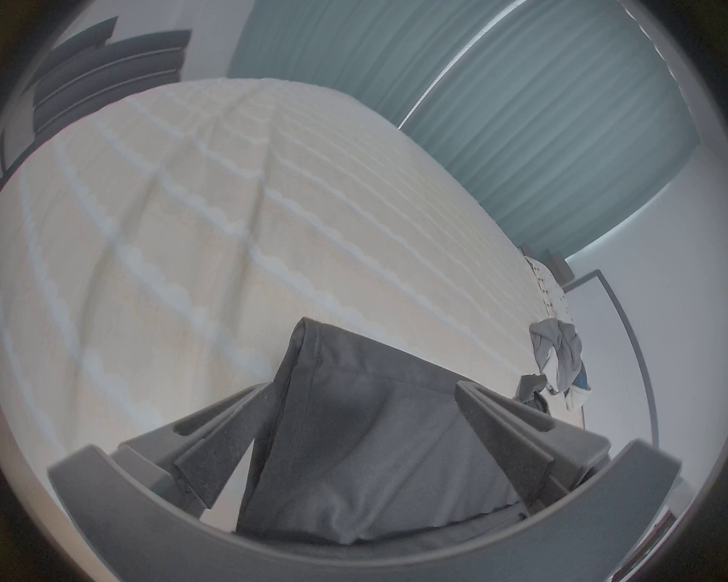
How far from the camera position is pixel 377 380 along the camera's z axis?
0.160m

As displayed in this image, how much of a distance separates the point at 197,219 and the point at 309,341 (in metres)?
0.149

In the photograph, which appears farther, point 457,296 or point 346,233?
point 457,296

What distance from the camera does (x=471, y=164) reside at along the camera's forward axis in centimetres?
107.7

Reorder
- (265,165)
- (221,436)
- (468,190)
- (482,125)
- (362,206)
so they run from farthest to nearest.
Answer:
(468,190), (482,125), (362,206), (265,165), (221,436)

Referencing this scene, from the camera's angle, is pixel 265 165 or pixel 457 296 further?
pixel 457 296

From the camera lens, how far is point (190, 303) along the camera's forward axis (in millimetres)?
114

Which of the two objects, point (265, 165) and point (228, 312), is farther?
point (265, 165)

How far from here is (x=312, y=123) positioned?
34.0 centimetres

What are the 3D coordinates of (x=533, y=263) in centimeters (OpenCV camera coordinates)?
(111.3, -17.8, 103.2)

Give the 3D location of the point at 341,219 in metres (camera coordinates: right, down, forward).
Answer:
(-0.029, -0.091, 0.240)

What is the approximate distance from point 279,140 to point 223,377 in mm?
336

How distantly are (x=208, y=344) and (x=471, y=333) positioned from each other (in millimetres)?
326

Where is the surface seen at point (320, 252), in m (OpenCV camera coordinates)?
(-0.044, -0.041, 0.200)

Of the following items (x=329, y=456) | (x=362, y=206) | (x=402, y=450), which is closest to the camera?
(x=329, y=456)

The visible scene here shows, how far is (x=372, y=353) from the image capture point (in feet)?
0.562

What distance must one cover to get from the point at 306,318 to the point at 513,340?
45.3 cm

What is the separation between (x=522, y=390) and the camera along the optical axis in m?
0.294

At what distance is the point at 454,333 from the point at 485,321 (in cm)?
12.1

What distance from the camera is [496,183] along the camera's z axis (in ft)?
3.614

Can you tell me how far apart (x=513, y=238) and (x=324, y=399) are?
1787mm

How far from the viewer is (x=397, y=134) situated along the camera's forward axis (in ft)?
2.299

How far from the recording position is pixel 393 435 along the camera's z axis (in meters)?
0.142
